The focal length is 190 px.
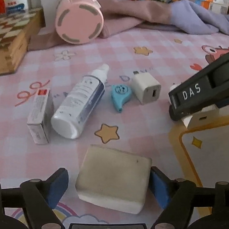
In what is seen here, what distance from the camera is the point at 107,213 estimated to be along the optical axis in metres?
0.144

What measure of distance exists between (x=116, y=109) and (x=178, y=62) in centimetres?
16.9

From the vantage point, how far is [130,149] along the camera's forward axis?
191mm

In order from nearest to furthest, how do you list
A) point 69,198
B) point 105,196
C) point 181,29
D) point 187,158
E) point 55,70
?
point 105,196, point 69,198, point 187,158, point 55,70, point 181,29

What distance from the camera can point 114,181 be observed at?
0.425 ft

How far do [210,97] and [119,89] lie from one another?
141mm

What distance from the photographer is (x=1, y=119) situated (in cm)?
21.5

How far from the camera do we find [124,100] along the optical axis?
0.231 metres

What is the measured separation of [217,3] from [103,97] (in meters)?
0.545

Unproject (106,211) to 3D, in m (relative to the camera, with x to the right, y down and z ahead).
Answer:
(-0.006, 0.080, 0.145)

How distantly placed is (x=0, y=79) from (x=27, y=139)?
0.495 ft

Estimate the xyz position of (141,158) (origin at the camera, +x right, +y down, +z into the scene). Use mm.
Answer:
(21, 33, 142)

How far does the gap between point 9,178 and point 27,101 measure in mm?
112

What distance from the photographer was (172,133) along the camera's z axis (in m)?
0.208

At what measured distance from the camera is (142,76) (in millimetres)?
236

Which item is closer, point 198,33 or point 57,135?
point 57,135

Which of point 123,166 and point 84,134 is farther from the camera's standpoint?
point 84,134

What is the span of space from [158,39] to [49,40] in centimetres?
22.9

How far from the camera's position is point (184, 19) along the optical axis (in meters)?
0.415

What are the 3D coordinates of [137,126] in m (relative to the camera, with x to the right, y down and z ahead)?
(0.025, 0.013, 0.214)

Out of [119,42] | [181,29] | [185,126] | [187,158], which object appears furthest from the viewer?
[181,29]

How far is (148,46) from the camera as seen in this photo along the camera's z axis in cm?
36.1

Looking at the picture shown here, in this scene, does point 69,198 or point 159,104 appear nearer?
point 69,198
